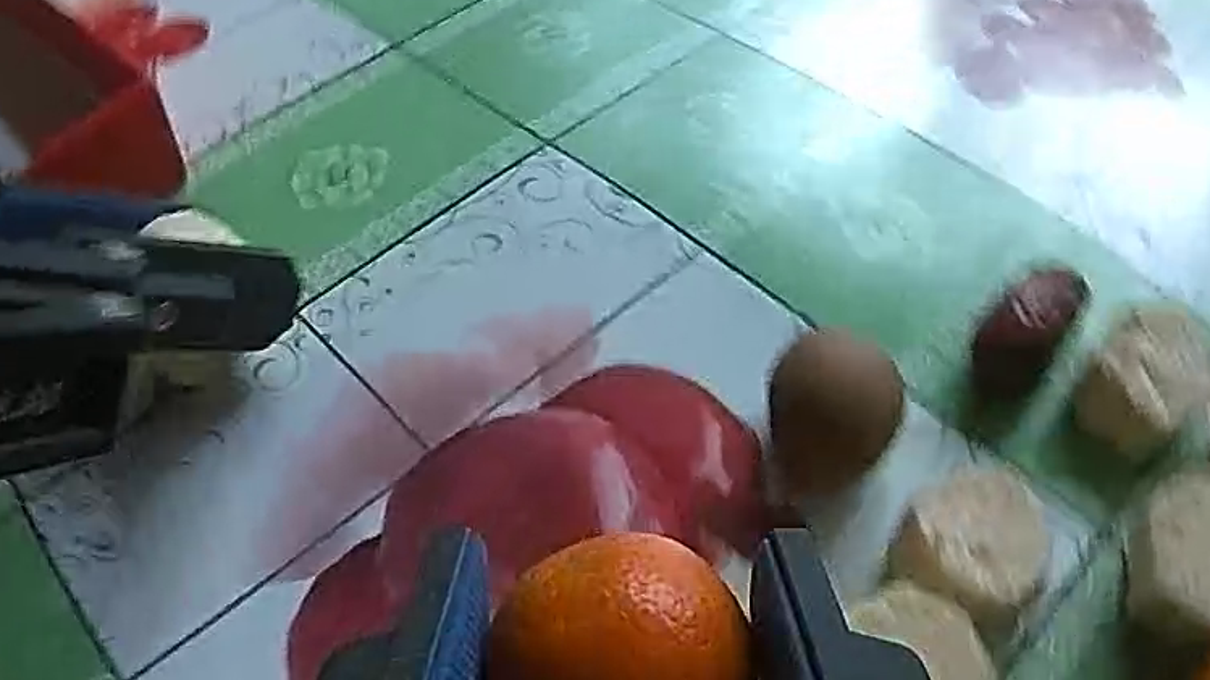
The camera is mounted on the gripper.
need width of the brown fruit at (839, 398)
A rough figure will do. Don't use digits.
Twenty-two millimetres.
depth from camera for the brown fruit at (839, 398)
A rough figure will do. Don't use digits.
One hundred fifty-three millimetres.
